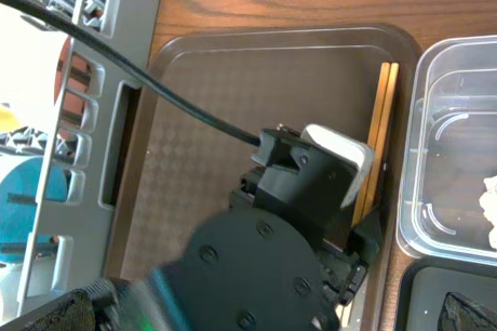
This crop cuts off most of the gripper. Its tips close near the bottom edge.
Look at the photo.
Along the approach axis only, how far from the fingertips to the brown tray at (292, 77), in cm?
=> The brown tray at (292, 77) is 30.3 cm ahead.
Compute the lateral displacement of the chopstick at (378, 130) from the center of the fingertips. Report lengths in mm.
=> Just about 103 mm right.
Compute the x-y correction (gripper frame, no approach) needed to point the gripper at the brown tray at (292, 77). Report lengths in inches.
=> The alignment correction needed for the brown tray at (292, 77) in the gripper's own frame is 1.2 in right and 1.2 in up.
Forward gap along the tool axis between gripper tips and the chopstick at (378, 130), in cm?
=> Around 23.7 cm to go.
